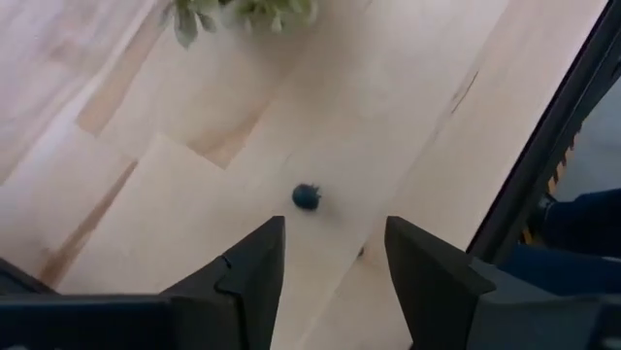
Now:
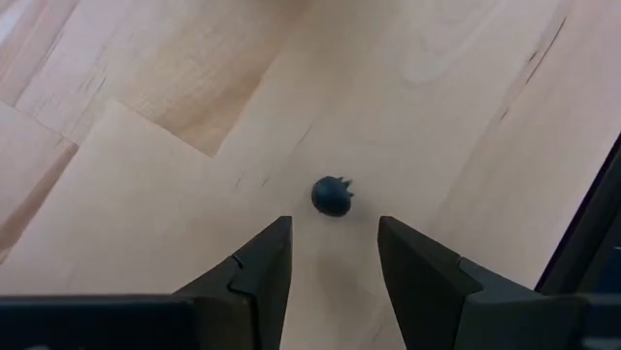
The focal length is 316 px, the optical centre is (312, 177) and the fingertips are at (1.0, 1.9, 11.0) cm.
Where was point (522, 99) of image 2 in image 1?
[448, 126]
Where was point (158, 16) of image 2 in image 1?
[192, 75]
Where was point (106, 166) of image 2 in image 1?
[155, 177]
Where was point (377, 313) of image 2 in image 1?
[344, 273]
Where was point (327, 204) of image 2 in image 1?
[302, 203]
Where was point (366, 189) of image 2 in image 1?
[331, 192]
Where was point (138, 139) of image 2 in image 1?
[176, 159]
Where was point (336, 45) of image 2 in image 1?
[314, 91]
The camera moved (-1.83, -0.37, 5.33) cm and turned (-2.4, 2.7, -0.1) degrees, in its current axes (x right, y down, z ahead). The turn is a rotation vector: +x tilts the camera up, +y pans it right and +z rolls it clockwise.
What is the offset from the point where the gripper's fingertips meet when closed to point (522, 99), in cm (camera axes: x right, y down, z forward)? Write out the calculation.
Same point in image 1: (448, 126)
Lens distortion: small
Corrected for the turn = (448, 126) rotated by (2.4, -2.7, 0.1) degrees = (432, 114)
Disparity in x = 432 - 522 = -90 px
Pixels from centre = 432 - 312 = 120 px
Depth = (focal length · move right - pixels from centre · move ahead) / disparity = (316 · (-1.83) - 120 · 5.33) / (-90) = (-578.28 - 639.6) / (-90) = -1217.88 / (-90) = 13.5 cm
Right of the camera ≈ 9.1 cm
Down from the camera ≈ -3.4 cm
Offset = (right, down, depth) - fingertips = (9.1, -3.4, 13.5) - (1.0, 1.9, 11.0) = (8.1, -5.3, 2.5) cm
Would the fingertips close on that exact spot? no
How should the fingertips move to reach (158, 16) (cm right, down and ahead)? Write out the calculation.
Same point in image 1: (192, 75)
Lens distortion: small
Corrected for the turn = (192, 75) rotated by (2.4, -2.7, 0.1) degrees = (173, 58)
Disparity in y = 58 - 16 = 42 px
Pixels from centre = 58 - 177 = -119 px
Depth = (focal length · move down - pixels from centre · move ahead) / disparity = (316 · (-0.37) - (-119) · 5.33) / 42 = (-116.92 - (-634.27)) / 42 = 517.35 / 42 = 12.3 cm
Right of the camera ≈ -6.1 cm
Down from the camera ≈ -6.4 cm
Offset = (right, down, depth) - fingertips = (-6.1, -6.4, 12.3) - (1.0, 1.9, 11.0) = (-7.1, -8.3, 1.3) cm
Would the fingertips close on that exact spot? no
